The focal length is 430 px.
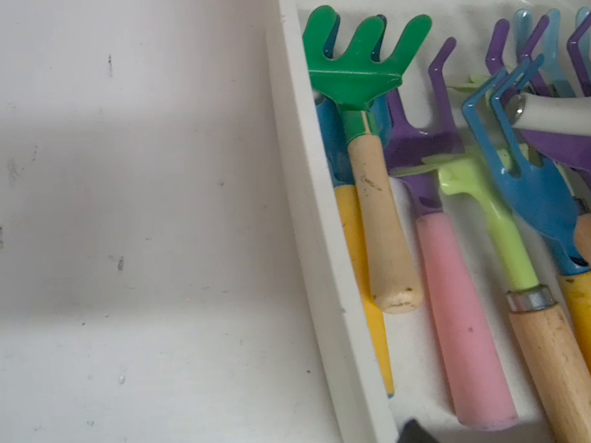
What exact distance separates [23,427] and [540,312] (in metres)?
0.26

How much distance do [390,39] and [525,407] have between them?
0.734ft

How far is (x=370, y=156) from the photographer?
244 millimetres

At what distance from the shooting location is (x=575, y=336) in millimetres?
267

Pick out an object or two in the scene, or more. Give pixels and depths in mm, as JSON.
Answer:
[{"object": "blue rake", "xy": [534, 197], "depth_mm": 264}]

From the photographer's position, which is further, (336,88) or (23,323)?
(336,88)

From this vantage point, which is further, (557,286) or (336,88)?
(557,286)

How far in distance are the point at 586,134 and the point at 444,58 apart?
8.7 cm

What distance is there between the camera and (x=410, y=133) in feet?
0.96

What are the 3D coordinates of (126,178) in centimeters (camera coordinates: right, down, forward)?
(-9.4, -2.2, 22.3)

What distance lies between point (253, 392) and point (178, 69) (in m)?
0.18

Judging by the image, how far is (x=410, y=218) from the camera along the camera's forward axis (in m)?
0.28

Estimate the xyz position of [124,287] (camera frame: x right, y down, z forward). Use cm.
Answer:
(-8.8, 3.2, 20.7)

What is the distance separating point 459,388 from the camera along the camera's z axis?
23.9cm

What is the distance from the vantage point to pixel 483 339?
243mm

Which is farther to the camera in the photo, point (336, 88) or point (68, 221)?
point (336, 88)

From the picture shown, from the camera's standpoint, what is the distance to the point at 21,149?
206 mm

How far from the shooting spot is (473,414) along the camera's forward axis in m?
0.23
